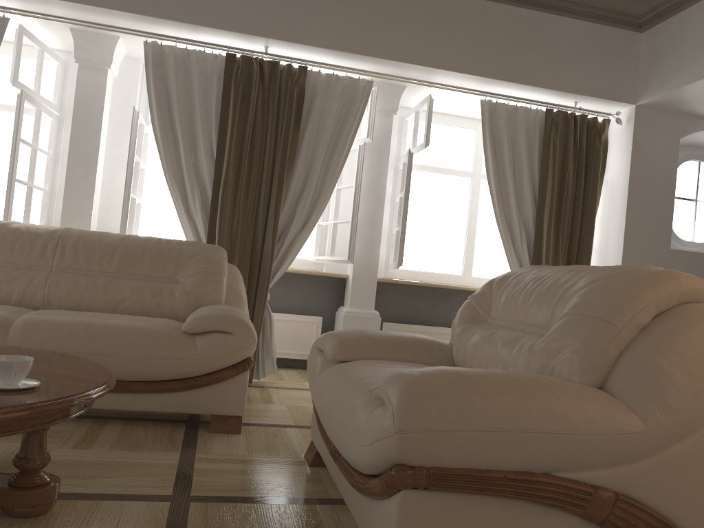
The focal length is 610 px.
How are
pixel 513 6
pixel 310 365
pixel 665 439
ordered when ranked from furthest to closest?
pixel 513 6, pixel 310 365, pixel 665 439

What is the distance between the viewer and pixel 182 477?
218 centimetres

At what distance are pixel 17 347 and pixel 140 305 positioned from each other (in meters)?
0.96

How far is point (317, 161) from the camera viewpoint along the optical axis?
4258 millimetres

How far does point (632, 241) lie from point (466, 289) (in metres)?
1.30

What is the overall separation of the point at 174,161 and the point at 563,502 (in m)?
3.40

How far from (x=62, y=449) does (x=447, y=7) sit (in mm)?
3666

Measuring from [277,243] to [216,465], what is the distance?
7.05 feet

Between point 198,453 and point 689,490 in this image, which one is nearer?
point 689,490

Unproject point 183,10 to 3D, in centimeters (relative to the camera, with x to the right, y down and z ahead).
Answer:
(-108, -163, 393)

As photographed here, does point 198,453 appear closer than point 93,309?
Yes

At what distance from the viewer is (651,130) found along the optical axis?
4.66 metres

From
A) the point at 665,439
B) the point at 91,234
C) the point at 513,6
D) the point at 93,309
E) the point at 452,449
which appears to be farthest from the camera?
the point at 513,6

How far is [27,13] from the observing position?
3825 mm

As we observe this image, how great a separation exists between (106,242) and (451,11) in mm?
2817

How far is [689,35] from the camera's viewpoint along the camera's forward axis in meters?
4.15

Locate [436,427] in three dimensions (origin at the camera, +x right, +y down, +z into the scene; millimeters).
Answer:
(191, 372, 1382)

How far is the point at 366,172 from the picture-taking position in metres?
4.73

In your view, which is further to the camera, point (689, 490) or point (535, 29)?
point (535, 29)

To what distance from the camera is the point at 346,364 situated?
7.22 ft

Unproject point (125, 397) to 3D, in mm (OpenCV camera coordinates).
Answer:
(-1014, 596, 2730)

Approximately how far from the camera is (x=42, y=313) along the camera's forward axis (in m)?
2.76

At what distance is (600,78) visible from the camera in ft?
15.0
